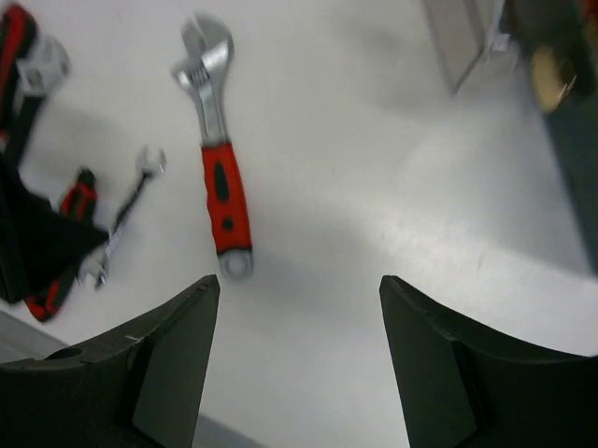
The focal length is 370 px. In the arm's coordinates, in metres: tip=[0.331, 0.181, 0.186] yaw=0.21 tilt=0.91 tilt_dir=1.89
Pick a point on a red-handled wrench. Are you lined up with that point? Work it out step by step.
Red-handled wrench: at (222, 182)
Where the gripper would land if it went straight down: (330, 264)
Offset right in the picture ≈ -0.096 m
Offset up in the picture ≈ 0.077 m
Picture right, in the arm's axes = (cos(yaw), sin(yaw)) = (cos(0.21), sin(0.21)) = (0.978, 0.208)
Picture up, in the arm's axes = (-sin(yaw), cos(yaw)) = (-0.208, 0.978)
Move = offset right × picture right + offset up × picture up = -0.096 × (0.978, 0.208) + 0.077 × (-0.208, 0.978) = (-0.110, 0.055) m
Target = tip + move = (0.331, 0.181) + (-0.110, 0.055) = (0.221, 0.236) m
Length of the move = √((-0.110)² + 0.055²) = 0.123 m
Lined up (within 0.02 m)? 0.123 ≥ 0.02, so no
